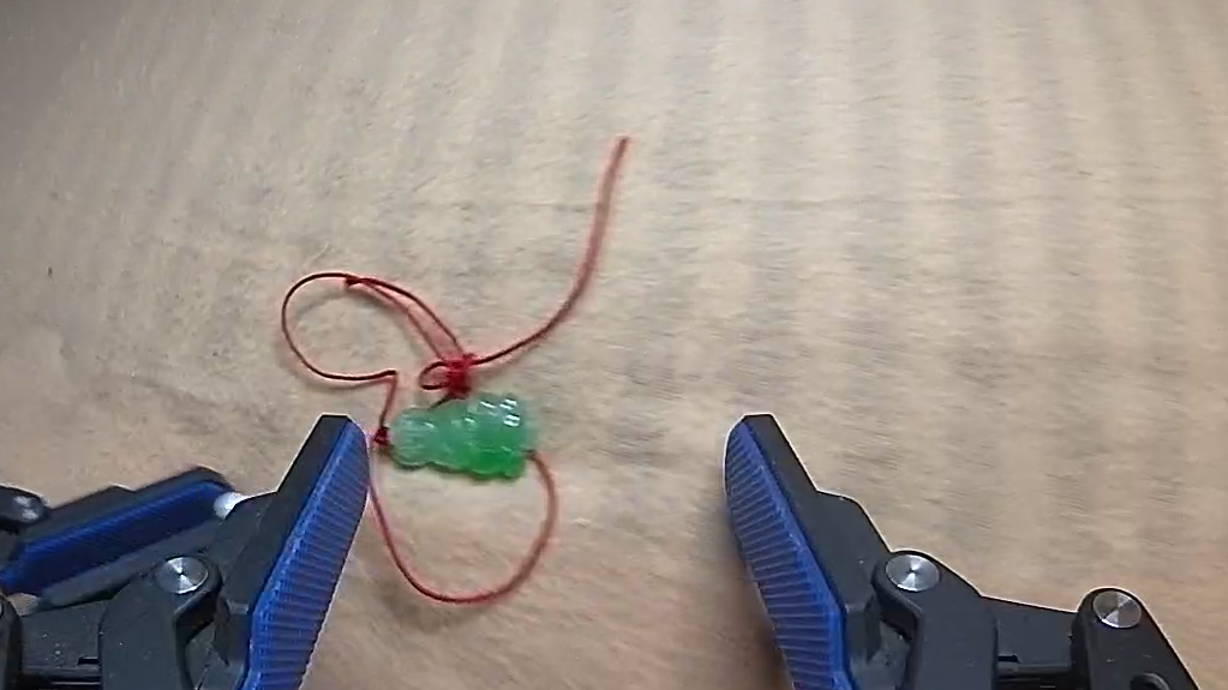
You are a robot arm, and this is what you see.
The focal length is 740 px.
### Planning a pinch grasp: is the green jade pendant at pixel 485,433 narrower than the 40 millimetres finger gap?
Yes

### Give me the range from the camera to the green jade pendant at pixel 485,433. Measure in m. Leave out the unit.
0.144

